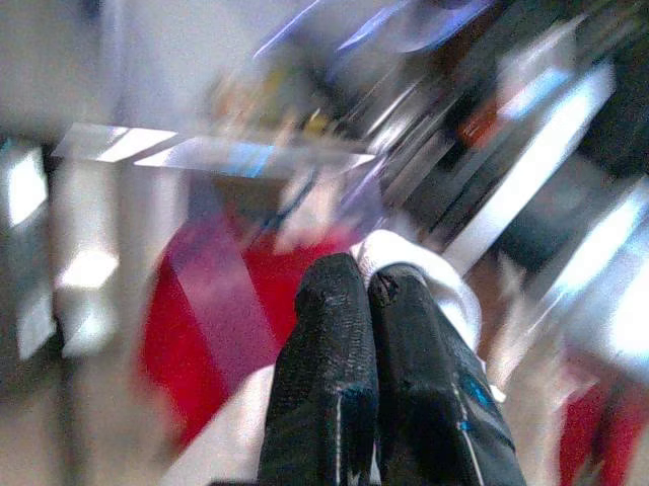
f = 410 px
Euclidean the point at (x=383, y=357)–the point at (x=376, y=307) (inches) ... 0.5
real distance the point at (x=362, y=304) to the point at (x=445, y=290) (inches) ... 1.2
camera depth of the point at (x=380, y=399) (inches) ... 2.4
closest to lens, the point at (x=338, y=338) or the point at (x=445, y=290) ... point at (x=338, y=338)
farther from camera (the point at (x=428, y=278) vs the point at (x=383, y=357)) ... point at (x=428, y=278)
